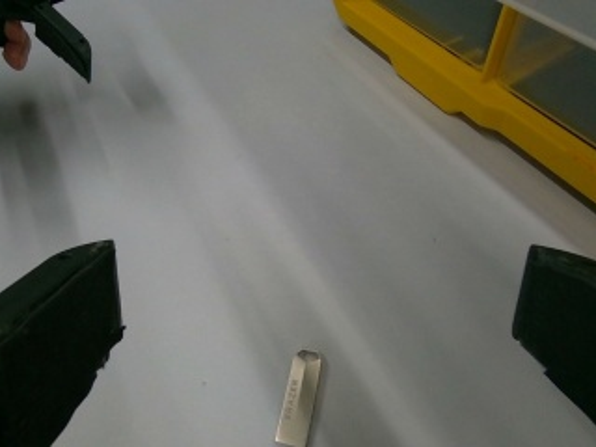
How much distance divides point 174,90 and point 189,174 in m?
0.086

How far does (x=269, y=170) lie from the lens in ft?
0.786

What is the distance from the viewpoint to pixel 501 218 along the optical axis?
0.676 ft

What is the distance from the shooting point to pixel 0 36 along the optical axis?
0.217m

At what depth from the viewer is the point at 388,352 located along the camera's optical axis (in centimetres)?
17.5

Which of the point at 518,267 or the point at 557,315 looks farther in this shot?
the point at 518,267

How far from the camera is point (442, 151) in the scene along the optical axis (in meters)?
0.233

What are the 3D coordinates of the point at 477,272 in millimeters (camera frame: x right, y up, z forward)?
(83, -23, 191)

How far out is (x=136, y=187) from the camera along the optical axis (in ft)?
0.797

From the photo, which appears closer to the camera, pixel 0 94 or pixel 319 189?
pixel 319 189

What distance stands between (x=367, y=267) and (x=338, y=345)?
0.134ft

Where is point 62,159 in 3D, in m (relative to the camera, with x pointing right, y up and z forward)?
(-0.159, 0.043, 0.264)

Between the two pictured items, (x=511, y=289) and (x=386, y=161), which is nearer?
(x=511, y=289)

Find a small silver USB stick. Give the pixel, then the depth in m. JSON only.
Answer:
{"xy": [298, 397], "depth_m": 0.167}

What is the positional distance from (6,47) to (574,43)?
29.1 centimetres

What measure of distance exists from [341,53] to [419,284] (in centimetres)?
18.5

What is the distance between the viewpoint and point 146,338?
0.619ft

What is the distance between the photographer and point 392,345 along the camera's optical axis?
17.7 cm
